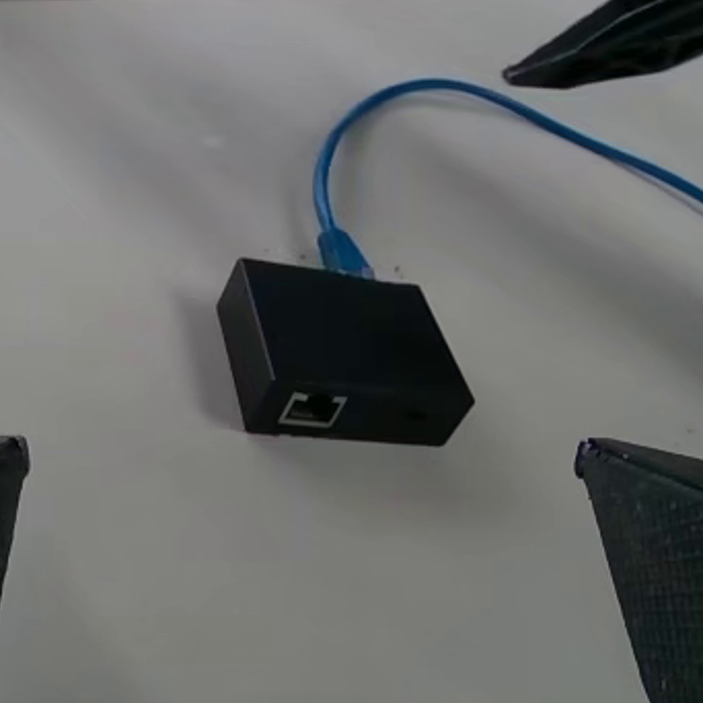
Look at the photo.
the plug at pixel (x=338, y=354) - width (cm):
5.9
